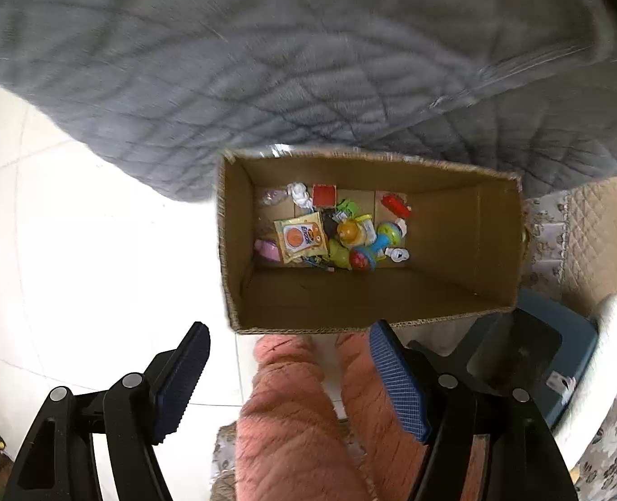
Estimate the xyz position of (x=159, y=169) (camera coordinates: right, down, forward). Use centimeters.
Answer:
(-19.4, -10.8, 31.6)

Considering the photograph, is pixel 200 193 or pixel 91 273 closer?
pixel 200 193

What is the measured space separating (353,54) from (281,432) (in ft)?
1.39

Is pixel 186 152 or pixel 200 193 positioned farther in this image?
pixel 200 193

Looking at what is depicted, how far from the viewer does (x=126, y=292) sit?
1.999 ft

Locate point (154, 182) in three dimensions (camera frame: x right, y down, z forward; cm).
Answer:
(-23.5, -10.6, 37.0)

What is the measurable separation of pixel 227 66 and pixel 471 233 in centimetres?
44.2

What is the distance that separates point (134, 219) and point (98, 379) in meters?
0.54

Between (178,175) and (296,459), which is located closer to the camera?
(296,459)

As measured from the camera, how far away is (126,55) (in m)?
0.10

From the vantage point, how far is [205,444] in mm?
695

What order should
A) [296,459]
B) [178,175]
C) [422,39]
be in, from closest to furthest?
[422,39] < [296,459] < [178,175]

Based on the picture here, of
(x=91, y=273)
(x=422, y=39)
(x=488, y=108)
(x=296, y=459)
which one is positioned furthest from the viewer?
(x=91, y=273)

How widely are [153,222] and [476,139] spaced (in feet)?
2.21

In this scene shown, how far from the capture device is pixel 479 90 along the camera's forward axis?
141mm

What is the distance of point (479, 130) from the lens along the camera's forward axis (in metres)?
0.24

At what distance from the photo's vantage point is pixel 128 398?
0.06 metres

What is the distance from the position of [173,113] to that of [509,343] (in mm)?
1114

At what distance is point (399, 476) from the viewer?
25.6cm

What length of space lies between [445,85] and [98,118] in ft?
0.86

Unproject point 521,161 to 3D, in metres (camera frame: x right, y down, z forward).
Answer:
(0.319, -0.133, 0.308)

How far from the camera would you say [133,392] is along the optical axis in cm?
6.1

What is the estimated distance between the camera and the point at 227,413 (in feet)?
2.26
